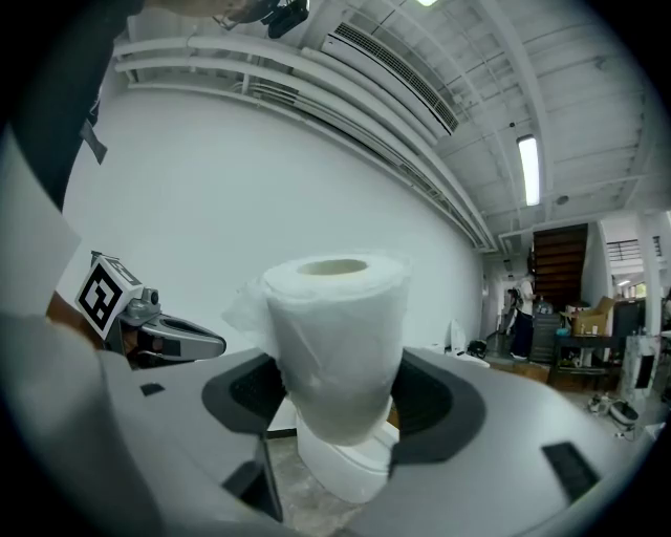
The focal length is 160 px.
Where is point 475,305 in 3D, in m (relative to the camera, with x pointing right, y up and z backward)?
(3.143, -0.858, -2.945)

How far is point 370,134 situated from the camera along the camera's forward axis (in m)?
1.23

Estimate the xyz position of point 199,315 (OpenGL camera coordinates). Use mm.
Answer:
(-783, -261, -699)

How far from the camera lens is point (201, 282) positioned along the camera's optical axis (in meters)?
0.73

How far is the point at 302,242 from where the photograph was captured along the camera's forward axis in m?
1.07

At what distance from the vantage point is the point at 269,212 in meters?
0.97

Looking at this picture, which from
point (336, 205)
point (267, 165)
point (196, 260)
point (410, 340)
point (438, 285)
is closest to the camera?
point (196, 260)

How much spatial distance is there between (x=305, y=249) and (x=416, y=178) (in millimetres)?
1719

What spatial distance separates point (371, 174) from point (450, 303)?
7.252ft

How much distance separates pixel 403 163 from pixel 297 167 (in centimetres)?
120.1

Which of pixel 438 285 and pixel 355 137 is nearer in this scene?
pixel 355 137

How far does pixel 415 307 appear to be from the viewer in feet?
5.49

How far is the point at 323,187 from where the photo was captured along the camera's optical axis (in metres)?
1.20

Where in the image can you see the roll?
(336, 337)

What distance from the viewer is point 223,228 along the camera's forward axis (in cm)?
81.4

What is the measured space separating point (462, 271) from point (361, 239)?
252.0 centimetres

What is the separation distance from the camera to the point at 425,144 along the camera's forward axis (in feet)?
3.77

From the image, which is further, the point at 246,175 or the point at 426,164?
the point at 426,164
